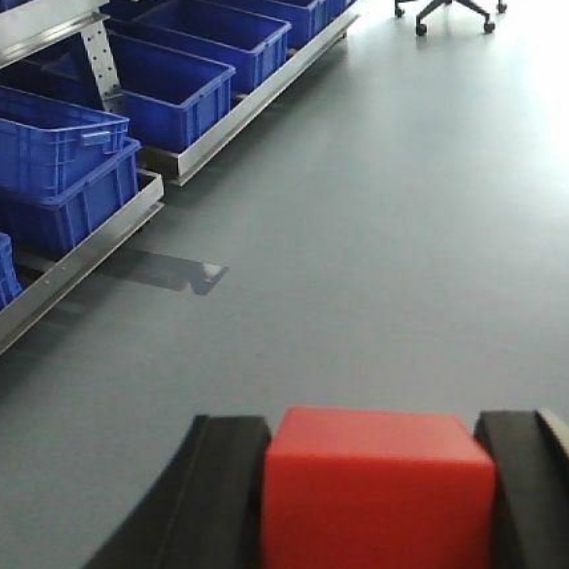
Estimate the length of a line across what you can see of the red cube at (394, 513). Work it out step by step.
Actual size ≈ 3.4 cm
Endpoints: (263, 513), (491, 513)
Size in the image = 491 − 263 = 228 px
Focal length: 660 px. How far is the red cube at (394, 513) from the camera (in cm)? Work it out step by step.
Depth = focal length × actual size / size in the image = 660 × 3.4 / 228 = 9.8 cm
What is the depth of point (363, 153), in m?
2.43
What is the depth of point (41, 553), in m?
1.22
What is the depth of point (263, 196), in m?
2.22
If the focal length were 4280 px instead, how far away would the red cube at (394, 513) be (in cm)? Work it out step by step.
Depth = focal length × actual size / size in the image = 4280 × 3.4 / 228 = 63.8 cm
